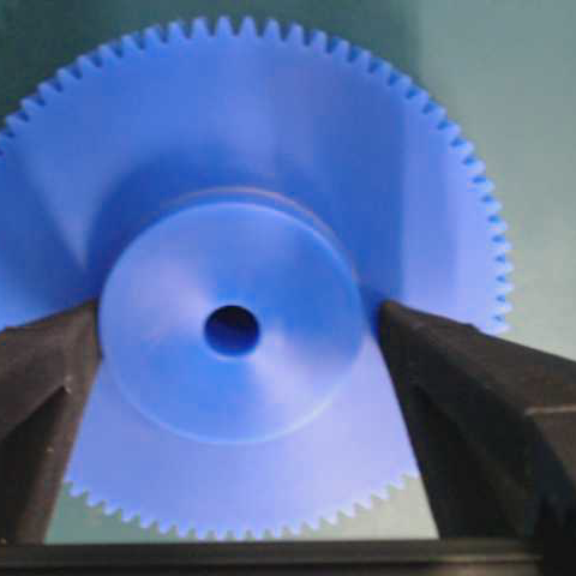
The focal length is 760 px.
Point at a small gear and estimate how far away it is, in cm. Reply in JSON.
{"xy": [233, 330], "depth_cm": 17.0}
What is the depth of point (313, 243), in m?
0.157
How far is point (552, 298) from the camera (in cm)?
18.8
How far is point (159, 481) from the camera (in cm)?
18.6
